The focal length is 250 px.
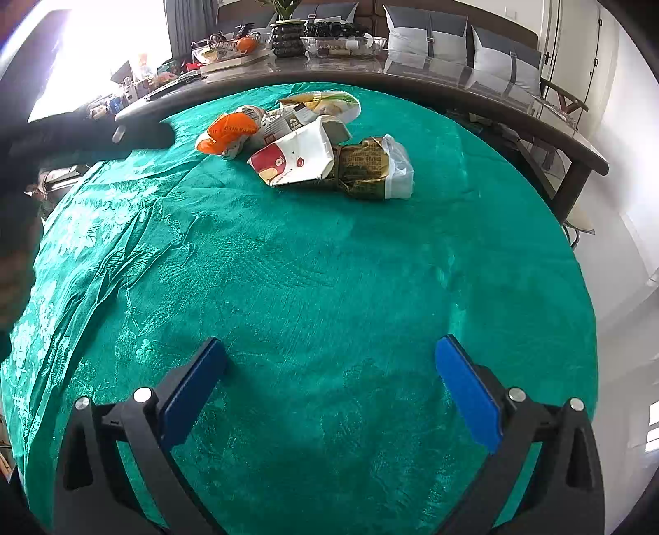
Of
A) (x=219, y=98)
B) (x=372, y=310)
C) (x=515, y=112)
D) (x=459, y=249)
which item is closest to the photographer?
(x=372, y=310)

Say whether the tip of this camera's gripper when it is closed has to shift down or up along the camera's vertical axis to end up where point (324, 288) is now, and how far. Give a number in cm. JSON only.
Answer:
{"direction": "up", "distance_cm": 2.9}

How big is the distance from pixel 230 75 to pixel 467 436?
0.657 m

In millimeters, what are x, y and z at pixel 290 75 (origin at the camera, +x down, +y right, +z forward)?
(-354, -69, 350)

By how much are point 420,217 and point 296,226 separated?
0.263ft

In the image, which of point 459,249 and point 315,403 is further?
point 459,249

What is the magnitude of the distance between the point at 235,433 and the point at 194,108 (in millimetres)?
499

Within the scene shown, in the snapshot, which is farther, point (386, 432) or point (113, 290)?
point (113, 290)

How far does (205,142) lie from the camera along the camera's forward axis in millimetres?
162

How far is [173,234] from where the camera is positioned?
152mm

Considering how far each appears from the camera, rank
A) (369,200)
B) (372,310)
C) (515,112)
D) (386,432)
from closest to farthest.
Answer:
(386,432)
(372,310)
(369,200)
(515,112)

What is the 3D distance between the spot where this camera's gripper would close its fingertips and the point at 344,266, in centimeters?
4.1

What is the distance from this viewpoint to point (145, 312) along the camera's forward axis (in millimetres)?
117

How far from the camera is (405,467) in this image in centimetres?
7.7

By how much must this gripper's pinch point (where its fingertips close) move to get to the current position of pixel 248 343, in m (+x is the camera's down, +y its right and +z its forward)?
(-0.004, -0.038, -0.019)

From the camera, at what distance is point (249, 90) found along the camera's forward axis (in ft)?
1.199

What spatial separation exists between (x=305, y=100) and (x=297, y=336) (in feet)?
0.629

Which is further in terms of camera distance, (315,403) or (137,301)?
(137,301)

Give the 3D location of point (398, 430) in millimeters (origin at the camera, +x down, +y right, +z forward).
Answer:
(65, 29, 87)

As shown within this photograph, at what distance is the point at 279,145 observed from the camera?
0.167 m

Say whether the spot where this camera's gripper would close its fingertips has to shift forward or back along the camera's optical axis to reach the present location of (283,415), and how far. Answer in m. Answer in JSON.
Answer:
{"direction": "back", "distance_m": 0.037}

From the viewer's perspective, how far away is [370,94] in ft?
1.041

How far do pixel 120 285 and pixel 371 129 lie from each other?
0.880ft

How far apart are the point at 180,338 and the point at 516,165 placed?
955 mm

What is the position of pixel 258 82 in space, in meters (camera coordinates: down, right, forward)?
(-0.357, -0.131, 0.363)

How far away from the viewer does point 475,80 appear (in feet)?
3.784

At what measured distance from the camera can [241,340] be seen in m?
0.111
